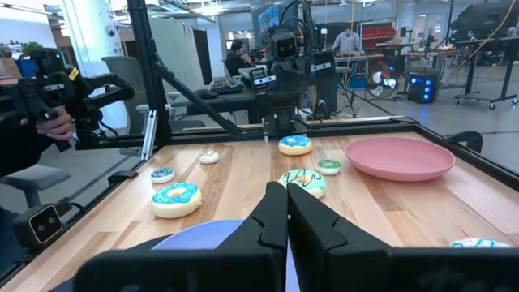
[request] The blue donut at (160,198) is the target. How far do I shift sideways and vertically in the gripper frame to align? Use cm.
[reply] 17.2 cm to the left / 17.2 cm down
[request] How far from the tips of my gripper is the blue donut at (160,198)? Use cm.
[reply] approx 36.6 cm
